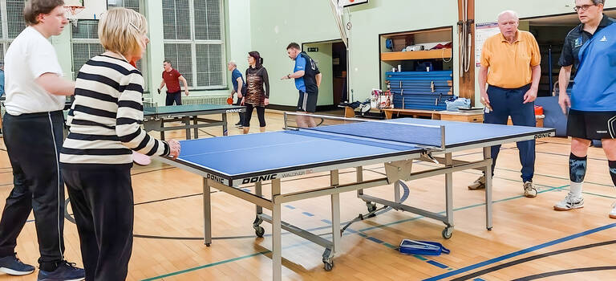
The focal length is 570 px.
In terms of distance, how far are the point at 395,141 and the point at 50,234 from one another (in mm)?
2035

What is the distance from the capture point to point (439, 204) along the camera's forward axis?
4.75 m

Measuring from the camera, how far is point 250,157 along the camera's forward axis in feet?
9.86

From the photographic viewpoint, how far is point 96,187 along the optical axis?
213 cm

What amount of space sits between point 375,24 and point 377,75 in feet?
3.54

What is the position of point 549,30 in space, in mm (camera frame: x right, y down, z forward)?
(4759, -2155, 11227)

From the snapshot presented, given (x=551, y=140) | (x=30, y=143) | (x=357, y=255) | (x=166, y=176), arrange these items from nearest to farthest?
1. (x=30, y=143)
2. (x=357, y=255)
3. (x=166, y=176)
4. (x=551, y=140)

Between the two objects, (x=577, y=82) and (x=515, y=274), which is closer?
(x=515, y=274)

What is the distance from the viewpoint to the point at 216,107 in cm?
754

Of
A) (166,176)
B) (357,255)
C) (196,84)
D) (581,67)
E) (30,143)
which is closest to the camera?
(30,143)

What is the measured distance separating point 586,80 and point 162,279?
3171mm

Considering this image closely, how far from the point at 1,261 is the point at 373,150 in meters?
2.22

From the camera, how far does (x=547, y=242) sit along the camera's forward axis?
365 centimetres

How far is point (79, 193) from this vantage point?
7.45 ft

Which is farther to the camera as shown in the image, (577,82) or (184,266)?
(577,82)

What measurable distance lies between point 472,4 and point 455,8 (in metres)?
0.39

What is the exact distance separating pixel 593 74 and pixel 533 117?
2.84 feet

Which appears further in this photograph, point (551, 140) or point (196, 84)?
point (196, 84)

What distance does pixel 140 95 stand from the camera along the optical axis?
6.97 ft

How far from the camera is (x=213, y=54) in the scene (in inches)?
648

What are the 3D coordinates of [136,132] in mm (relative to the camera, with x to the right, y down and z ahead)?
(-621, -31, 2070)

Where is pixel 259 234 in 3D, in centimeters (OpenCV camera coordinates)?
(-34, 65, 395)

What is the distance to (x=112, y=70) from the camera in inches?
81.7
